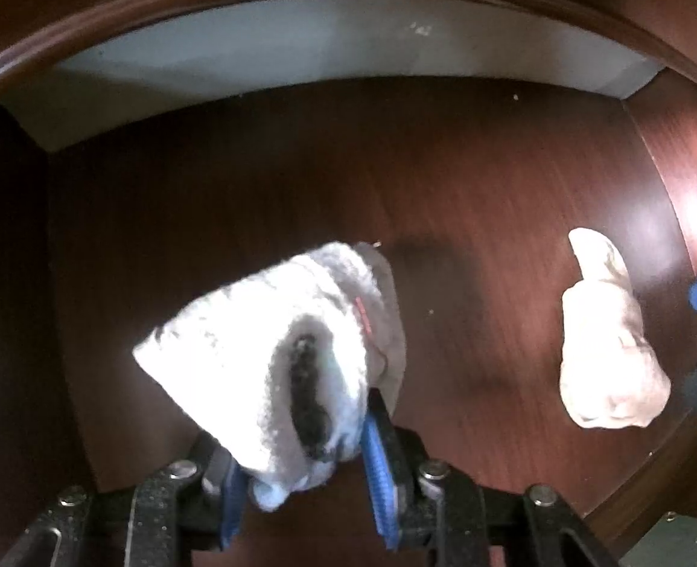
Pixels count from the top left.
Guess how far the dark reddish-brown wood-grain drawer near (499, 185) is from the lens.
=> approx. 17.2 cm
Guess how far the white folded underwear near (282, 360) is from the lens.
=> approx. 7.9 cm
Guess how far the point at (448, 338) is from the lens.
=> approx. 14.8 cm
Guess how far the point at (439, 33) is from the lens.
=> approx. 14.8 cm
